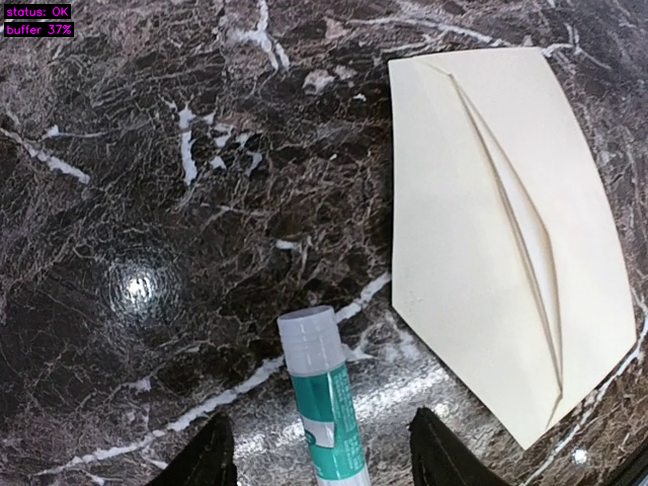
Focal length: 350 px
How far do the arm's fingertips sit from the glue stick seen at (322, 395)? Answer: around 0.033 meters
